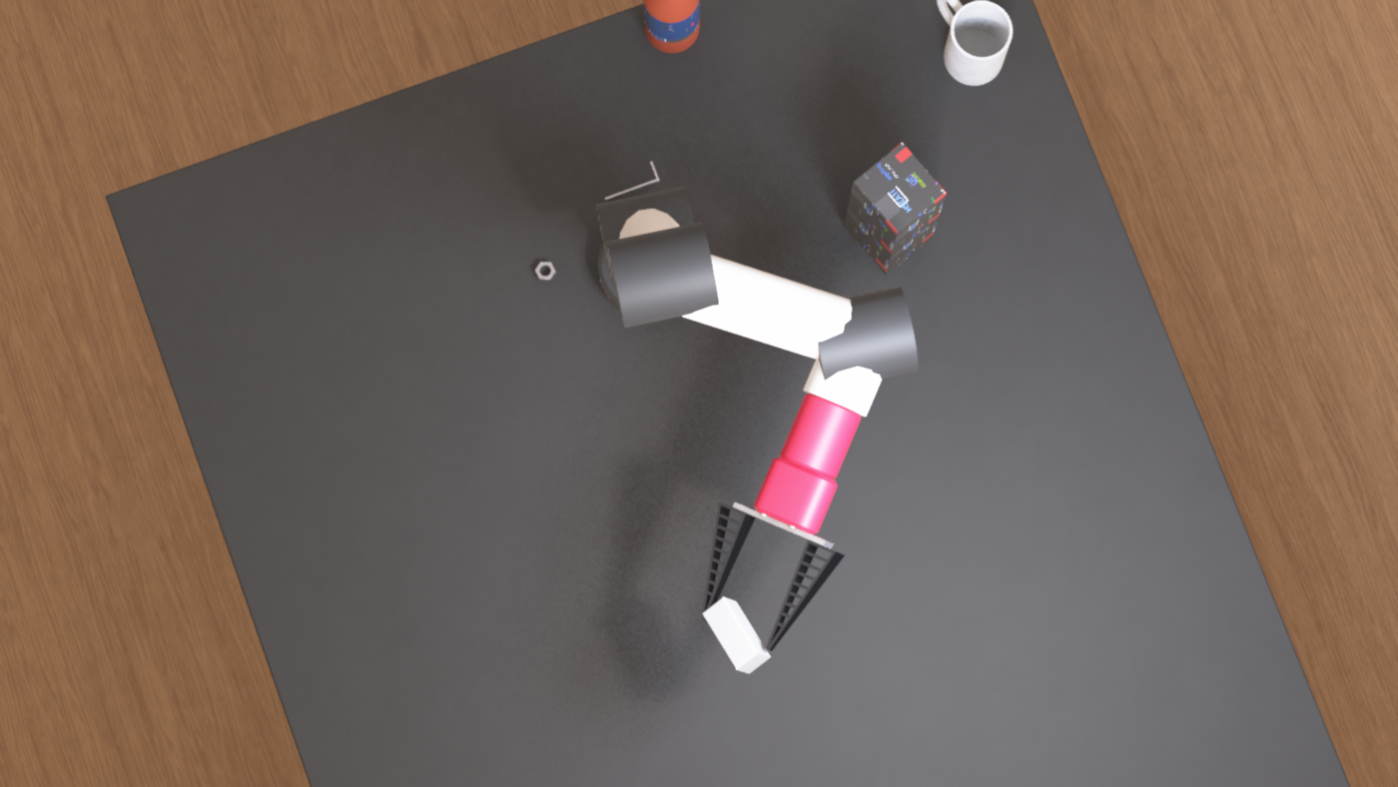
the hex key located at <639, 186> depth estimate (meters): 3.42
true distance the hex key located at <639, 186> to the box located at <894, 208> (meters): 0.34
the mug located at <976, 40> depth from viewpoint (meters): 3.44
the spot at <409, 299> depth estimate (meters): 3.40
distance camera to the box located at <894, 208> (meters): 3.20
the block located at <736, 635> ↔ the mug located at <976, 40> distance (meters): 0.78
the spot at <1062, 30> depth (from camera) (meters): 4.43
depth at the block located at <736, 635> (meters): 3.07
